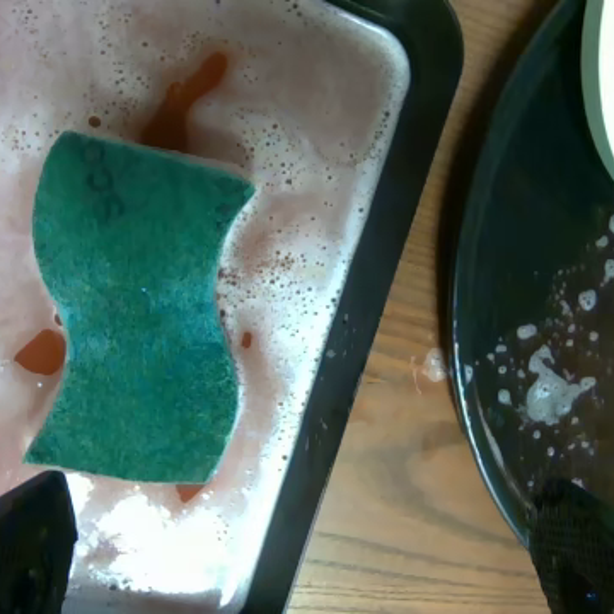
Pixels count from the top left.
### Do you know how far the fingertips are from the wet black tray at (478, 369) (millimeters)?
That's about 174 mm.

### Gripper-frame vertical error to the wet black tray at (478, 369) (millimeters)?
Move 62 mm down.

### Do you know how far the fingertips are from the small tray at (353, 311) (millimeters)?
That's about 139 mm.

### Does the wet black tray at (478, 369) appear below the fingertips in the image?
No.

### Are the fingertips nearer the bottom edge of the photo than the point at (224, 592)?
No.

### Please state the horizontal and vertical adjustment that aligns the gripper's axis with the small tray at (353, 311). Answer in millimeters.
Shift 22 mm right and 30 mm down.

